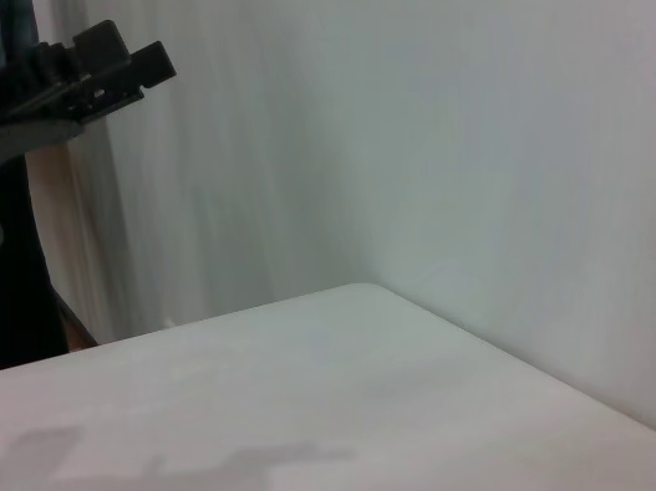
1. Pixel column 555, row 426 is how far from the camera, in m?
0.564 meters
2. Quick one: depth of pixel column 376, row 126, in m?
0.770 meters
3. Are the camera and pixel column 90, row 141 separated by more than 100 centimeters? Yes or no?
Yes
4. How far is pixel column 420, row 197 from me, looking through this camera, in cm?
73.4 centimeters
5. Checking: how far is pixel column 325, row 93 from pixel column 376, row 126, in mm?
102 millimeters
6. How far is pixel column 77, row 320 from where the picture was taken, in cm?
238.4 centimeters
